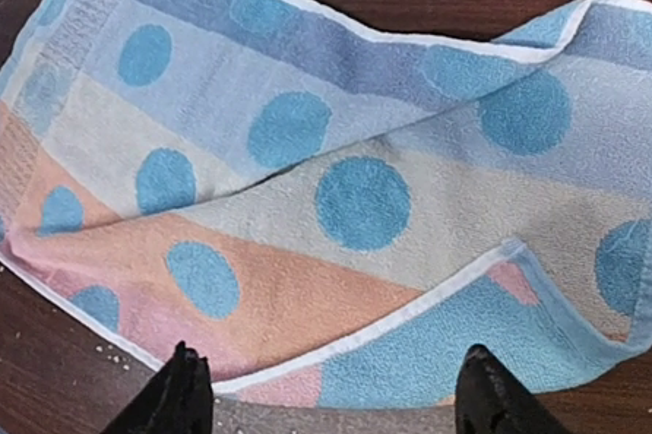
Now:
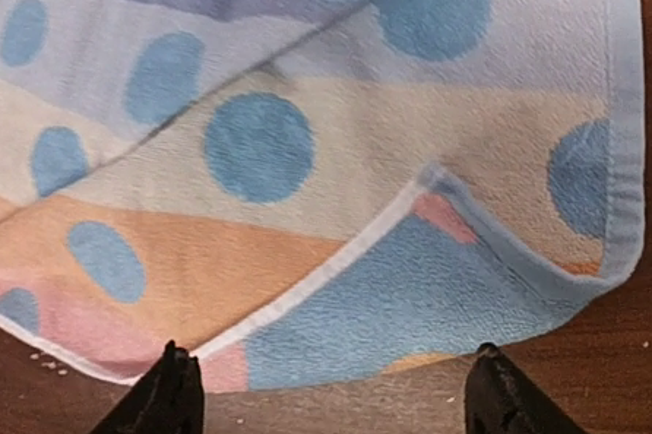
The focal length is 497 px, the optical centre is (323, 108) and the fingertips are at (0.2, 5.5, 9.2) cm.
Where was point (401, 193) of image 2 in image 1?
[479, 258]
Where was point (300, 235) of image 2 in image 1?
[386, 282]
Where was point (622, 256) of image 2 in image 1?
[645, 332]
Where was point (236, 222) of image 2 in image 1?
[331, 263]
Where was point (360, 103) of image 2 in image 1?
[454, 179]
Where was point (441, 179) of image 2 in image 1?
[520, 251]
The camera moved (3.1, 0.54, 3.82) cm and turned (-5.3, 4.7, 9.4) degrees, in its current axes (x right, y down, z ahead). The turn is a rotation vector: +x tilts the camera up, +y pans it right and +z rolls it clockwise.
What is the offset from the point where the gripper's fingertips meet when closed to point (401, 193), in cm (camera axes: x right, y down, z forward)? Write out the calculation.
Same point in image 1: (479, 258)
Lens distortion: too large to triangulate
Depth by eye ≈ 18.1 cm
Right of the camera = (x - centre x) · depth / focal length = (401 - 323) · 18.1 / 497 = 2.8 cm
Down from the camera = (y - centre y) · depth / focal length = (193 - 108) · 18.1 / 497 = 3.1 cm
Offset = (right, down, depth) - fingertips = (2.8, 3.1, 18.1) - (0.2, 5.5, 9.2) = (2.6, -2.4, 8.9) cm
Between the fingers? no
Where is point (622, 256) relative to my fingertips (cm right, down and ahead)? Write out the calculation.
Same point in image 1: (645, 332)
Lens distortion: too large to triangulate
Depth by eye ≈ 15.0 cm
Right of the camera ≈ 10.7 cm
Down from the camera ≈ 5.3 cm
Offset = (right, down, depth) - fingertips = (10.7, 5.3, 15.0) - (0.2, 5.5, 9.2) = (10.5, -0.2, 5.8) cm
Between the fingers? no
